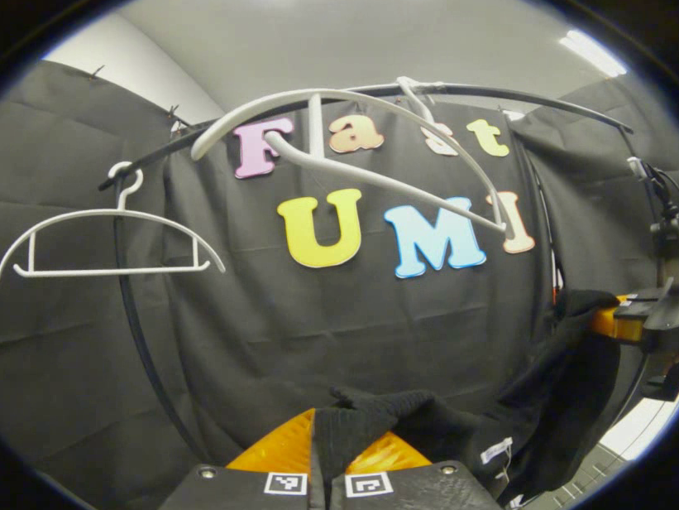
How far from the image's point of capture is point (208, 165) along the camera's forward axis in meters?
0.995

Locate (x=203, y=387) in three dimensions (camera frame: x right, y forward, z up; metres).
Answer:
(-0.561, 0.864, -0.615)

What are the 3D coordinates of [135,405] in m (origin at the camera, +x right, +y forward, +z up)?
(-0.725, 0.577, -0.593)

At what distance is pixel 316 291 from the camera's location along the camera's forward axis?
949mm

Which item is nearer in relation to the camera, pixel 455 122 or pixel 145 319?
pixel 145 319

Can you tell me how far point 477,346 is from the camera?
89.7 centimetres

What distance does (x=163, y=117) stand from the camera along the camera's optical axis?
101.7cm

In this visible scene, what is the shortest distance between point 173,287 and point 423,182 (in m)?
1.109

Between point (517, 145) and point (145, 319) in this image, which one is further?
point (517, 145)

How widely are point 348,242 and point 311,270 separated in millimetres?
179

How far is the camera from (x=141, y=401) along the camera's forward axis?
610 millimetres

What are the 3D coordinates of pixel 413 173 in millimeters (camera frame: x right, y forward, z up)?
(300, 1002, 378)

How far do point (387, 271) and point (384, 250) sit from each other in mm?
86

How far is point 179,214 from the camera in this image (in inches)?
37.03

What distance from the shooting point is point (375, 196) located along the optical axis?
97.9cm

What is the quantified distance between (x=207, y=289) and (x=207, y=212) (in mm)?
356

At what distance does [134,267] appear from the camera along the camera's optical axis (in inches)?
30.74

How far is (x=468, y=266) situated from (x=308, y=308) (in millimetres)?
636

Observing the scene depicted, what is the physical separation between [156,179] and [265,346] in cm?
95.8

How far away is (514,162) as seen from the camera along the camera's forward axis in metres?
1.053
